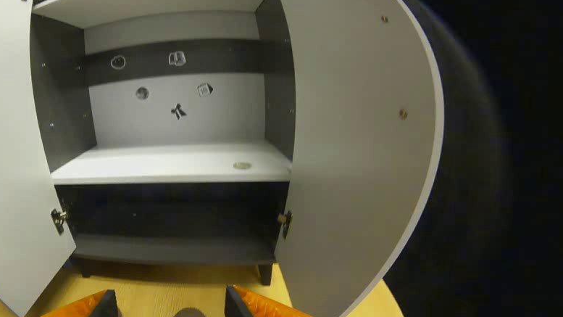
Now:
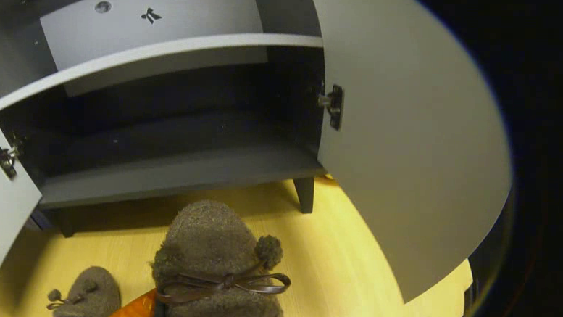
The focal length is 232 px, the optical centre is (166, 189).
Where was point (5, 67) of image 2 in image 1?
[61, 138]
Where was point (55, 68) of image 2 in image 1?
[96, 144]
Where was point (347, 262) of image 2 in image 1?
out of view
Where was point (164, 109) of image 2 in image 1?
[175, 192]
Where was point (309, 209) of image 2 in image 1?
[268, 283]
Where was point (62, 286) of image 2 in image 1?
hidden
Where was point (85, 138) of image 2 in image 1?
[110, 204]
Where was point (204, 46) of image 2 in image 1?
[208, 182]
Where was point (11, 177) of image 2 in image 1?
[60, 232]
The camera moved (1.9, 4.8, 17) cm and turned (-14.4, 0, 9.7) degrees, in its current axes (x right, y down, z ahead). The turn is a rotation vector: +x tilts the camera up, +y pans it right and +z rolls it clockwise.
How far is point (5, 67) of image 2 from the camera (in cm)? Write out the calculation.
Same point in image 1: (61, 138)
Lens distortion: too large to triangulate
Depth by eye ≈ 29.3 cm
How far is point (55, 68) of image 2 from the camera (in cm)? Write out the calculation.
Same point in image 1: (96, 144)
Lens distortion: too large to triangulate
Depth by eye ≈ 46.4 cm
